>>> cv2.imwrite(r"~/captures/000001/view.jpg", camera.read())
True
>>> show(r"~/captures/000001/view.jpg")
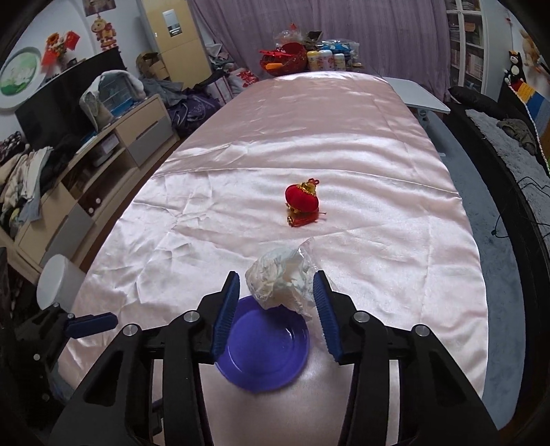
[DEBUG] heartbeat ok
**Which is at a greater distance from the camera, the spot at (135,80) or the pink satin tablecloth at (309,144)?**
The spot at (135,80).

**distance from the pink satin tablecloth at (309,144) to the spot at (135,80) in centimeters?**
160 cm.

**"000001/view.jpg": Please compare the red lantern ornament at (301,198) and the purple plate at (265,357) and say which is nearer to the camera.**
The purple plate.

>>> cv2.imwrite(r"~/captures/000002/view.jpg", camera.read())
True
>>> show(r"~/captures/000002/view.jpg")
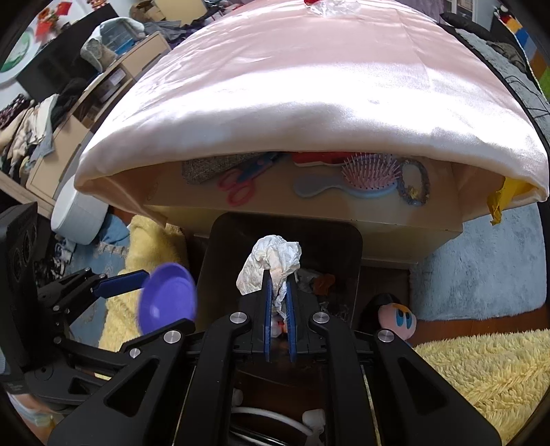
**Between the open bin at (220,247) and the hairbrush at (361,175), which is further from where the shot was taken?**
The open bin.

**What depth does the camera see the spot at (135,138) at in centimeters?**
15 cm.

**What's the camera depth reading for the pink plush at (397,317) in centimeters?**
29 cm.

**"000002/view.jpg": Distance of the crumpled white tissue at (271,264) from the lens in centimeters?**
12 cm.

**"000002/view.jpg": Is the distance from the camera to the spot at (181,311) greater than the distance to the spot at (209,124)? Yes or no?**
Yes.

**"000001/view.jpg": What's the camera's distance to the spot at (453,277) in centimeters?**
14 cm.

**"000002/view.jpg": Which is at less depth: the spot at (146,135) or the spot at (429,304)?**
The spot at (146,135).

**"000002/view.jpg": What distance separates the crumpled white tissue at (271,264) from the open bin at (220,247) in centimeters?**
17 cm.

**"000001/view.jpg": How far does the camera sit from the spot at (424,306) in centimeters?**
13 cm.

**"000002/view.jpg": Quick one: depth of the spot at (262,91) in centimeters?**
11 cm.

